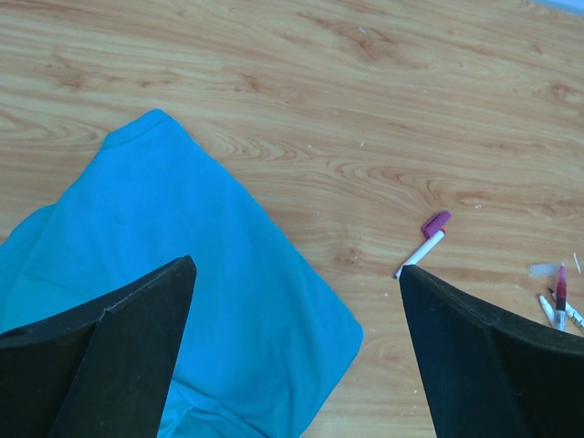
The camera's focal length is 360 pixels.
Tell me the distance from the camera to pixel (x=417, y=26). Report lengths in cm.
48.4
Compared to pixel (x=450, y=383), how much farther from the lens is pixel (x=466, y=163) (cm)?
35.2
Who's closer to the camera, pixel (x=224, y=167) or pixel (x=490, y=184)?
pixel (x=224, y=167)
Say how far pixel (x=224, y=167) is from pixel (x=466, y=163). Report lengths in cm.
30.1
How far is pixel (x=417, y=26) from pixel (x=450, y=383) (cm)?
51.3
Give me the direct distance from pixel (x=376, y=265) to pixel (x=243, y=189). Report lengths in cm.
16.6
Find the depth of pixel (x=376, y=265). Report lengths in cm.
38.9
Pixel (x=243, y=189) is how far from the camera (cm)?
34.3
